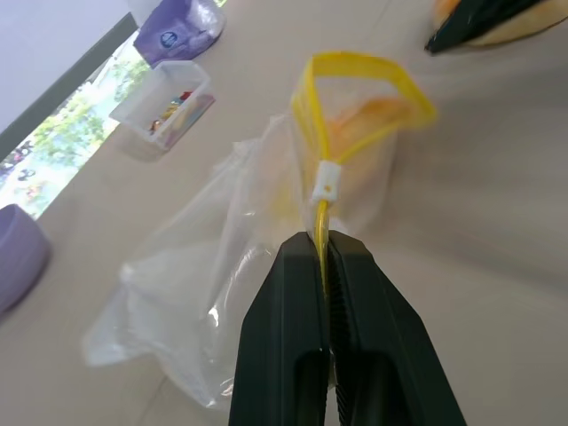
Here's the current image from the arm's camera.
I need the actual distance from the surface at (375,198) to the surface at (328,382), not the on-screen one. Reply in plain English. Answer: It's about 13.2 centimetres.
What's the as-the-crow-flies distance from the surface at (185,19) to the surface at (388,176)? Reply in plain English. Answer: Roughly 42.0 centimetres.
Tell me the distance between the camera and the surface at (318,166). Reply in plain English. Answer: About 9.7 centimetres from the camera.
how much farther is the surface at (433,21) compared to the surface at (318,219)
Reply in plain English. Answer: Looks like 16.5 centimetres.
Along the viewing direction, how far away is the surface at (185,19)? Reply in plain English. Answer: Roughly 47.4 centimetres.
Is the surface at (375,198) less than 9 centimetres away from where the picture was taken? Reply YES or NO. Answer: NO
